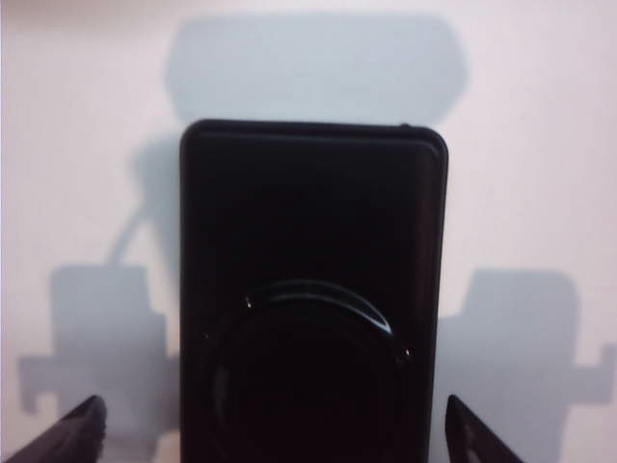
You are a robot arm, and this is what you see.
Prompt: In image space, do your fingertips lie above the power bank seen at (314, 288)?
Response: No.

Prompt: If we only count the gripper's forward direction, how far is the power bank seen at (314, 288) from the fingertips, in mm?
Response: About 28 millimetres along the axis.

